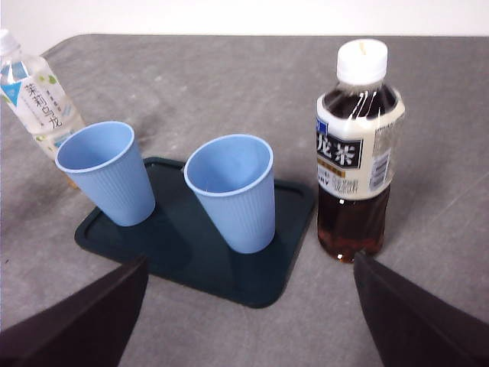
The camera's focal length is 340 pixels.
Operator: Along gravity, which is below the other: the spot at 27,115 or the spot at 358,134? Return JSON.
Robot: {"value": "spot at 27,115"}
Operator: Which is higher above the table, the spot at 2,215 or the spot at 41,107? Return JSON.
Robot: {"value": "spot at 41,107"}
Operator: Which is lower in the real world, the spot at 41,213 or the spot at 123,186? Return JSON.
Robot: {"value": "spot at 41,213"}
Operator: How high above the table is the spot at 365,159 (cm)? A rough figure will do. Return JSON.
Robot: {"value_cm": 14}
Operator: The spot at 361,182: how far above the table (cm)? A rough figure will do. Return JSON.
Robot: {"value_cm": 12}
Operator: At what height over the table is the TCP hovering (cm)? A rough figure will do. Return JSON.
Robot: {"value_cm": 20}
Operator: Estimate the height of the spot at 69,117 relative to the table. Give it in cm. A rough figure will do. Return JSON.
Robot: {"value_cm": 10}
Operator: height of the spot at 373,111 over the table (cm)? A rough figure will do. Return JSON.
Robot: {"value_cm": 17}
